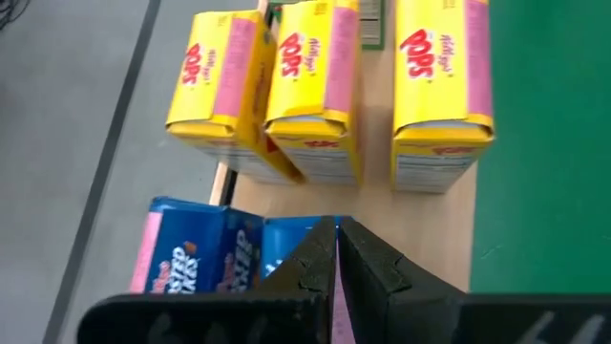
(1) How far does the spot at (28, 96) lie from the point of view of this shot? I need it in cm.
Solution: about 159.5 centimeters
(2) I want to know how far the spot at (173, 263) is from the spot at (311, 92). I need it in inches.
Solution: about 3.9 inches
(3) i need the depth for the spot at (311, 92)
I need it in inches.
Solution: about 5.5 inches
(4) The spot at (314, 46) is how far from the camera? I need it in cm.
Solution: about 14.6 centimeters
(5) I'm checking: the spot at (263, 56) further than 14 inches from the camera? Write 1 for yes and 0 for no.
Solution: 0
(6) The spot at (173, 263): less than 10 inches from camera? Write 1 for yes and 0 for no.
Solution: 1
